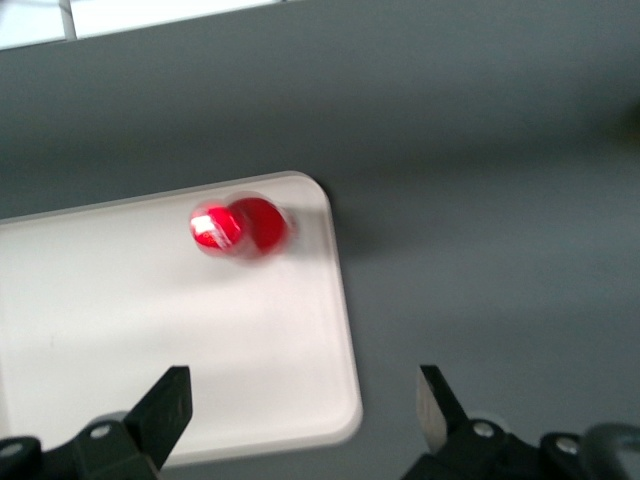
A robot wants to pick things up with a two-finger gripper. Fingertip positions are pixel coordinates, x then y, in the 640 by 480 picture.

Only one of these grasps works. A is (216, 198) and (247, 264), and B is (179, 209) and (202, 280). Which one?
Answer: A

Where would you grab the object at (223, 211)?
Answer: [[226, 191], [256, 265]]

